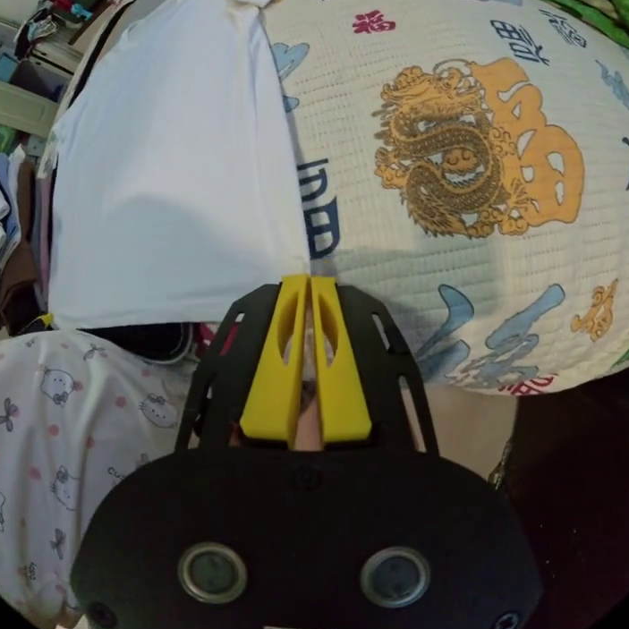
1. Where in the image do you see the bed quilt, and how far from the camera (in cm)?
(506, 143), 18 centimeters
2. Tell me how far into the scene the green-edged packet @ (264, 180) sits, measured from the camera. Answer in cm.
not in this picture
